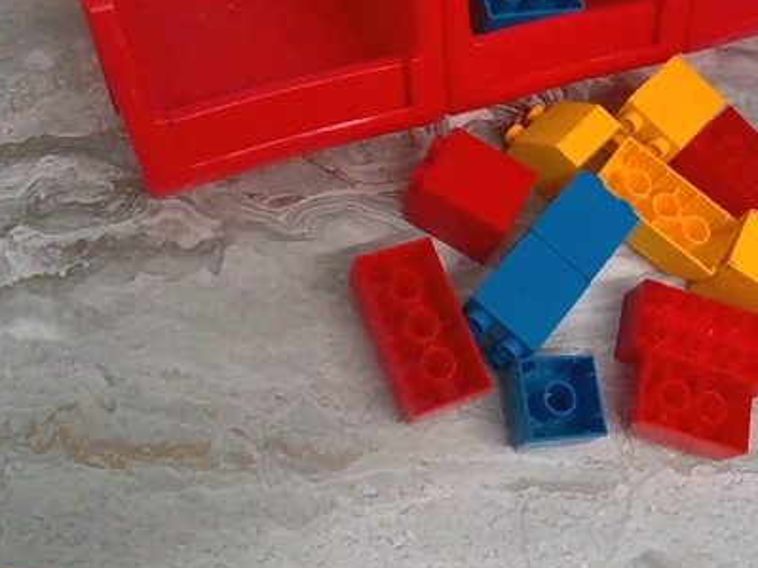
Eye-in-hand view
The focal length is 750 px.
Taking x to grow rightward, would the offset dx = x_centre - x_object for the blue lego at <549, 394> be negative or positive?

Negative

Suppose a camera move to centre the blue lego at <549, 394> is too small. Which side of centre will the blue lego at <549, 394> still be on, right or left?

Right

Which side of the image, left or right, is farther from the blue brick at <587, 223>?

Left

